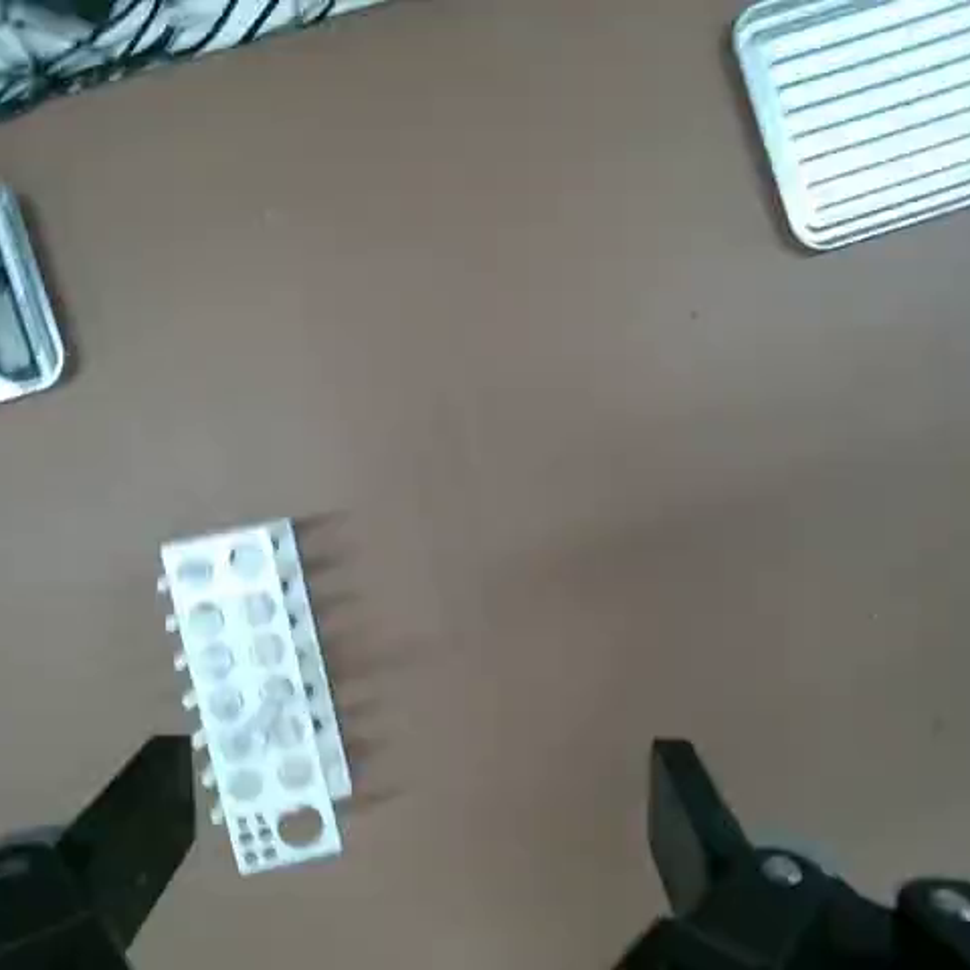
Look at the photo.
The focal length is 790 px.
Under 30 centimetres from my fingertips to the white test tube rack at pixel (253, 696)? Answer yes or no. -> No.
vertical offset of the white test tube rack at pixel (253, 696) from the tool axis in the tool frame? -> 12.4 centimetres down.
